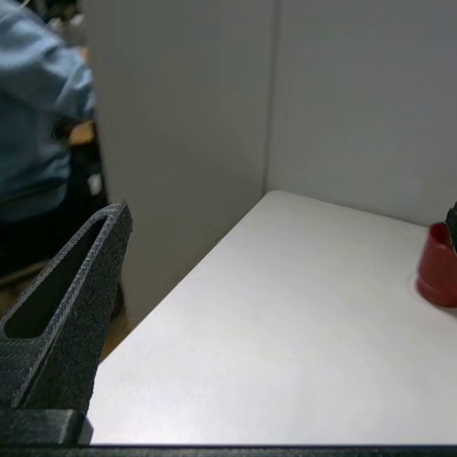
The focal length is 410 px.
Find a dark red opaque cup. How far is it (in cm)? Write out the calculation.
Position in the image: (443, 287)
Endpoints: (425, 242), (451, 307)
Apparent size = √((451 - 425)² + (307 - 242)²) = 70 px
Physical size ≈ 9.4 cm
Depth = focal length · physical size / apparent size = 410 · 9.4 / 70 = 55.1 cm
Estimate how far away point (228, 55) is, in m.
0.712
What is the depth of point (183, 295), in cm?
53.3
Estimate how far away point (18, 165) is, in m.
1.013
